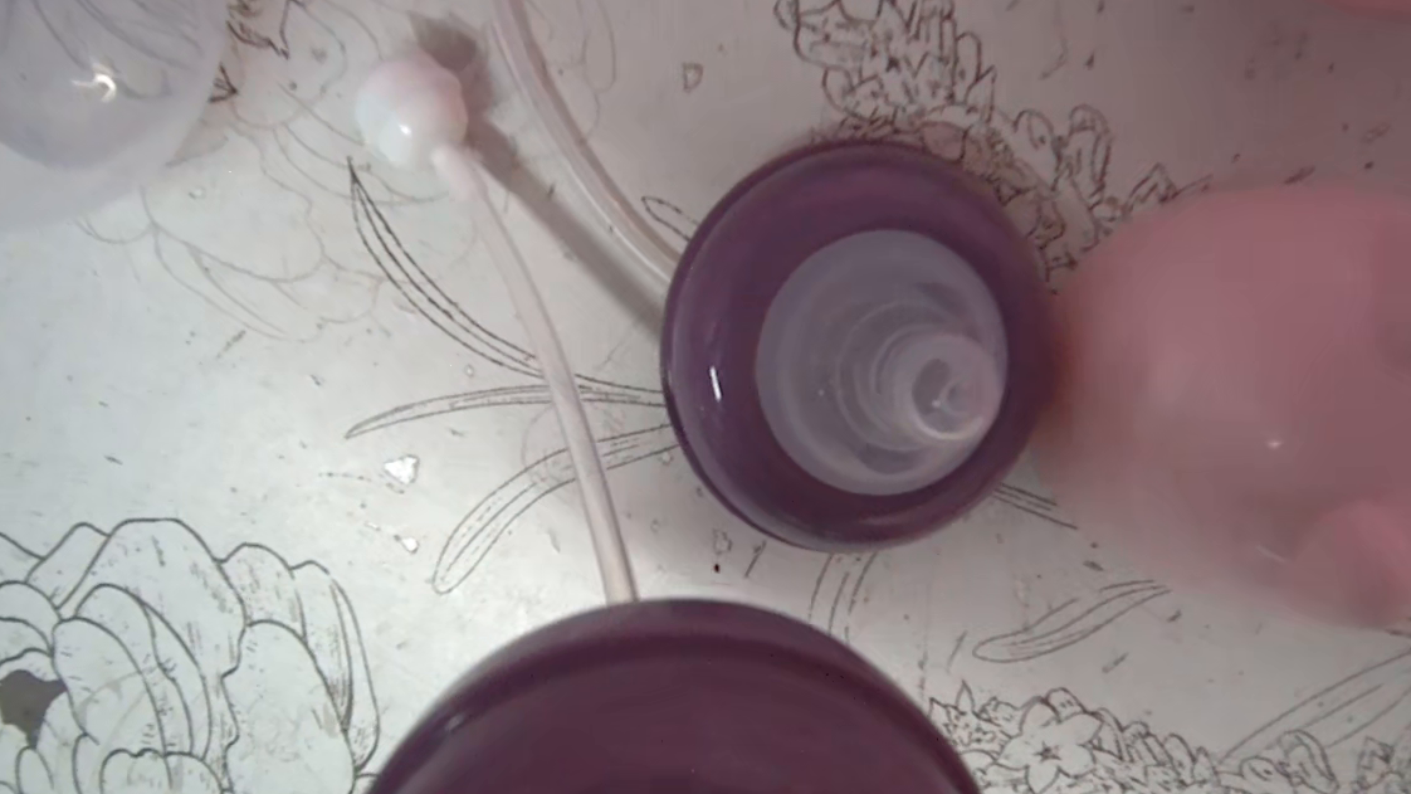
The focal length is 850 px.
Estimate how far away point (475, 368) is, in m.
0.165
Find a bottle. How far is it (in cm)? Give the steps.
Location: (795, 373)
Edges: (660, 345), (1050, 345)
Span in the image = 1050 − 660 = 390 px
Real span ≈ 6.5 cm
Distance = focal length × real span / span in the image = 850 × 6.5 / 390 = 14.2 cm
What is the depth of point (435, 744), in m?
0.077
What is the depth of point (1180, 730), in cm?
17.0
